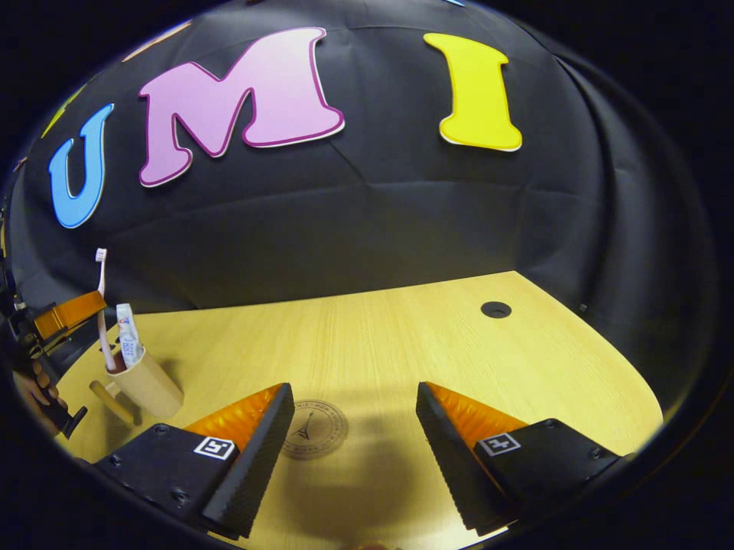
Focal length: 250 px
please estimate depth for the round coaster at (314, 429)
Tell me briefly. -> The round coaster at (314, 429) appears at a camera distance of 22 cm.
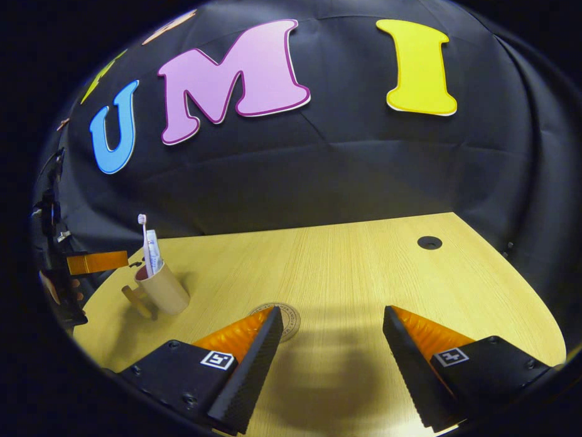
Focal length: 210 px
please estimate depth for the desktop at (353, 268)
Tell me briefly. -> The desktop at (353, 268) appears at a camera distance of 36 cm.
